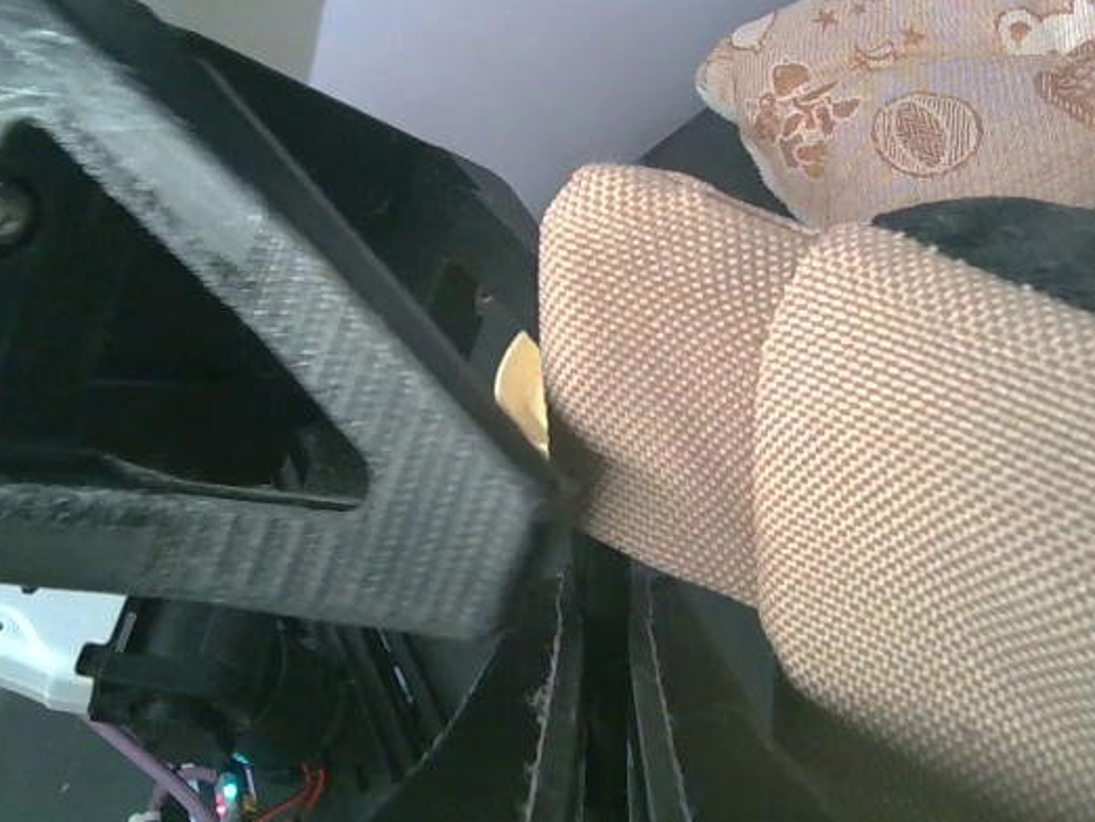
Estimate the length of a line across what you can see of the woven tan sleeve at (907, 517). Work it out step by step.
True size ≈ 3.7 cm
Edge pixels: (836, 710), (996, 277)
Size in the image = sqrt((996 - 836)^2 + (710 - 277)^2) = 462 px
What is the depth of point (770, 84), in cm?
53.9
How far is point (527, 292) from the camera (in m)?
0.125
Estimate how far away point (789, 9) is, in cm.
57.0
